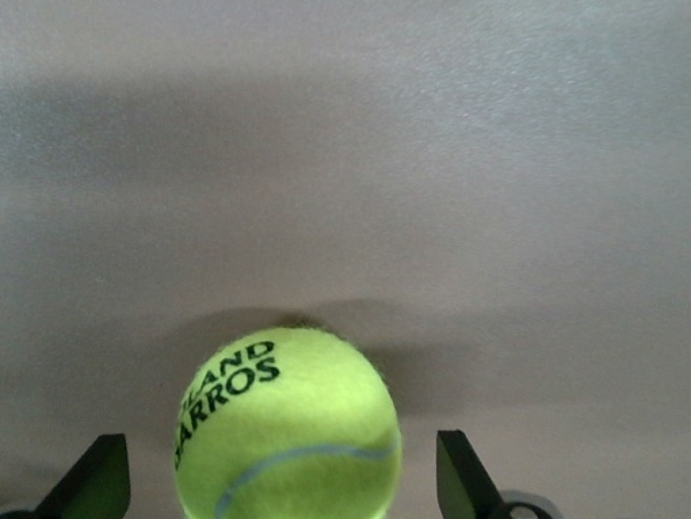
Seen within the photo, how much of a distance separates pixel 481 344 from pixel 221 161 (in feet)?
0.361

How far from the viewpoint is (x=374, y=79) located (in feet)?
0.531

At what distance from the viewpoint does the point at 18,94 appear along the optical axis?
156mm

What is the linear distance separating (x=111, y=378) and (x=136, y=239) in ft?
0.173

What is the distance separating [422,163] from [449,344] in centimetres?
6.5

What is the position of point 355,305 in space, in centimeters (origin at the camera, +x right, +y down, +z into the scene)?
(0.3, 1.6, 18.2)

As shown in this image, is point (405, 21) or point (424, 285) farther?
point (424, 285)

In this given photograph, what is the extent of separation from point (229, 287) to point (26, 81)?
90 mm

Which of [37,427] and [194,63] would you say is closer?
[194,63]

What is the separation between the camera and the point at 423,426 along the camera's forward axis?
197mm

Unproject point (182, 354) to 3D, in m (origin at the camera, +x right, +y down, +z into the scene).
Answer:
(-0.057, 0.033, 0.182)

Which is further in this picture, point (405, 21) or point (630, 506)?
point (630, 506)

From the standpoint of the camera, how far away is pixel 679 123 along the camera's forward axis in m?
0.172

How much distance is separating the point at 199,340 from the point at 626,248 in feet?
0.492

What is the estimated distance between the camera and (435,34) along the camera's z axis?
0.159m

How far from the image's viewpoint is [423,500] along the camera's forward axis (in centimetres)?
20.7

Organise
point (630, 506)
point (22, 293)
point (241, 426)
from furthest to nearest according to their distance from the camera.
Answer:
point (630, 506)
point (22, 293)
point (241, 426)

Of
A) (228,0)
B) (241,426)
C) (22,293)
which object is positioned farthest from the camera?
(22,293)

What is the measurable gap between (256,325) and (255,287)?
0.014m

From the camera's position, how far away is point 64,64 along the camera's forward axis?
154mm

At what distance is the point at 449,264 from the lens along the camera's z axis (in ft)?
0.592

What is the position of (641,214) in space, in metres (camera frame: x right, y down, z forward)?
(0.099, -0.015, 0.180)

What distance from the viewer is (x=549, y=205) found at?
0.177m
